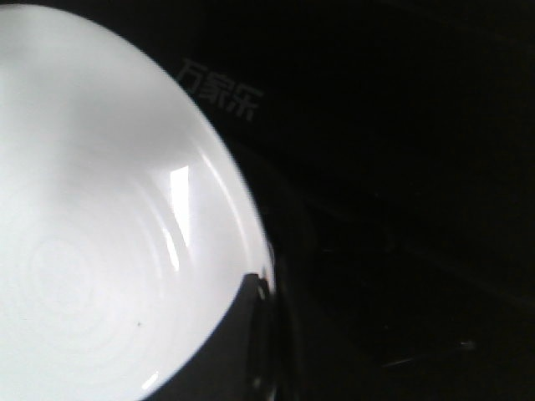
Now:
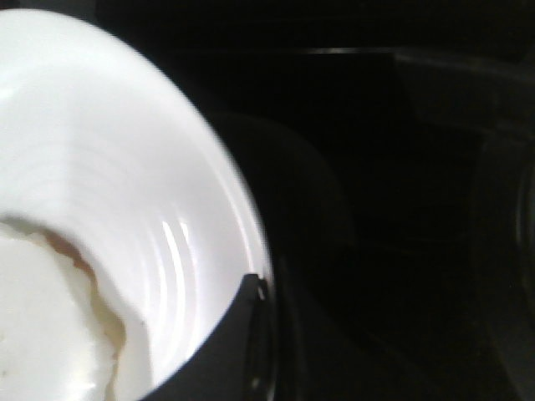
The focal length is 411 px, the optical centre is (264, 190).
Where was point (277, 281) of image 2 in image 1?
on the gripper
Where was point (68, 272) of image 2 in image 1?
out of view
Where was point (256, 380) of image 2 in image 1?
on the gripper
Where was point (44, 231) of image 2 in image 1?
out of view
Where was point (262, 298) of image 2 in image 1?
on the gripper
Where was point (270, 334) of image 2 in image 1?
on the gripper
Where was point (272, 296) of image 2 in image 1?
on the gripper
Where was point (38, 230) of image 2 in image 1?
out of view
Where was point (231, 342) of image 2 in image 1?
on the gripper
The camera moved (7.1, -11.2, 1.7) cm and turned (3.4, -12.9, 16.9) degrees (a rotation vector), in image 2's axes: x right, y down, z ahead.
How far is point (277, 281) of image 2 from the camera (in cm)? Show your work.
Same point in image 1: it moves with the camera, so can't triangulate
Estimated depth ≈ 9.3 cm
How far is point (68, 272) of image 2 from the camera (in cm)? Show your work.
Same point in image 1: out of view, so can't triangulate
Estimated depth ≈ 14.0 cm
